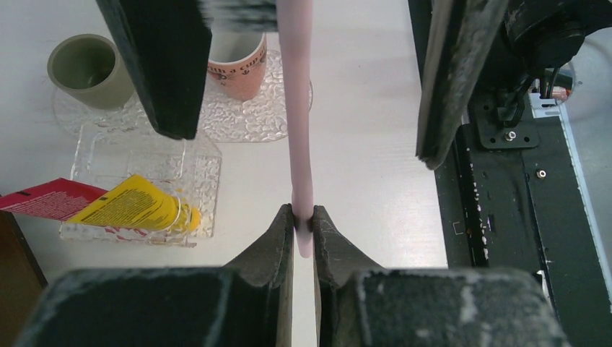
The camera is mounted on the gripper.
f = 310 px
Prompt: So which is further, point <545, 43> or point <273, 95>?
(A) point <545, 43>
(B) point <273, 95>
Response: B

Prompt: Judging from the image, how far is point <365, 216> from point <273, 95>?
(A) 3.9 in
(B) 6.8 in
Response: B

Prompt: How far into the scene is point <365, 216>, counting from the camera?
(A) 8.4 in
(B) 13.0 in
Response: B

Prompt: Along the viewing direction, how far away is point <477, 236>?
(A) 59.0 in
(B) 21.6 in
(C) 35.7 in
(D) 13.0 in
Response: D

